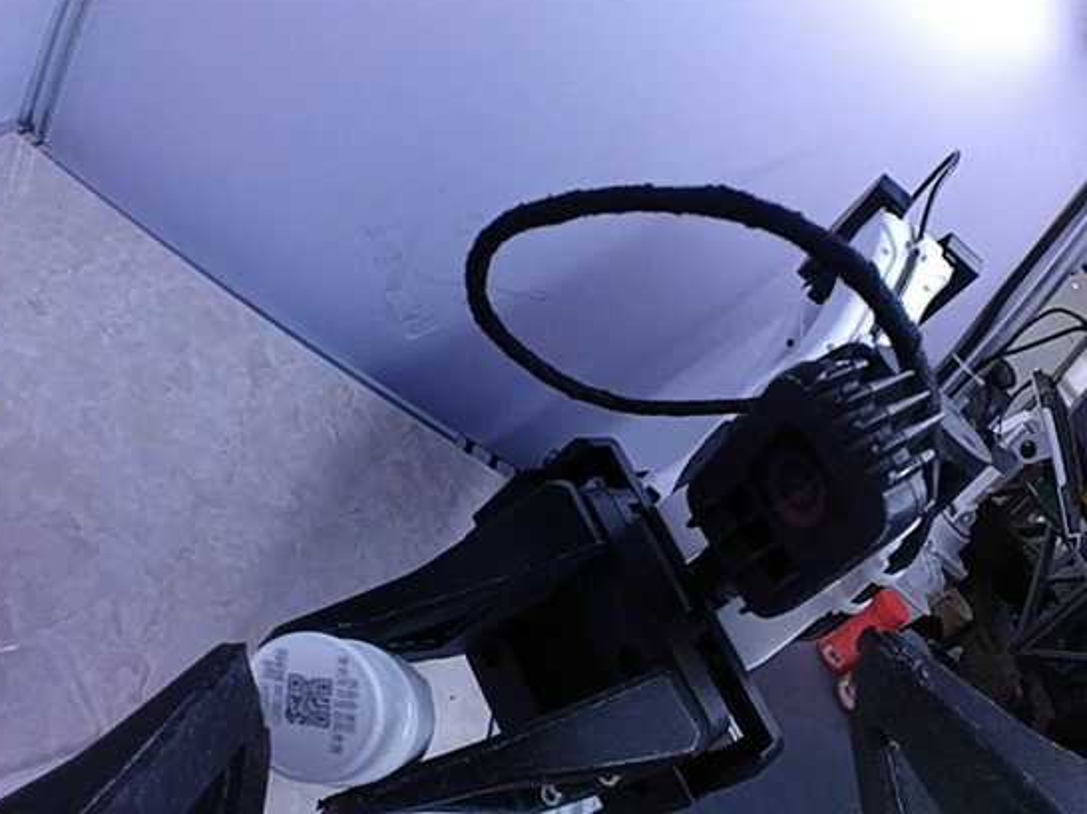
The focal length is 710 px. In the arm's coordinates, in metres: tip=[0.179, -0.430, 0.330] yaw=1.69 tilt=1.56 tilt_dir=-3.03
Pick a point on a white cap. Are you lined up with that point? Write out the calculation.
White cap: at (349, 709)
Where the gripper would land if it went straight down: (430, 786)
Offset right in the image ~ -0.023 m
Offset up in the image ~ -0.001 m
Image right, in the arm's axes = (cos(yaw), sin(yaw)) = (cos(1.69), sin(1.69)) = (-0.119, 0.993)
Image up, in the arm's axes = (-sin(yaw), cos(yaw)) = (-0.993, -0.119)
Move = offset right * image right + offset up * image up = -0.023 * (-0.119, 0.993) + (-0.001) * (-0.993, -0.119) = (0.004, -0.023) m
Goal = tip + move = (0.179, -0.430) + (0.004, -0.023) = (0.183, -0.453) m
Length of the move = sqrt(0.004**2 + (-0.023)**2) = 0.023 m
Lined up (within 0.02 m)? 0.023 >= 0.02, so no
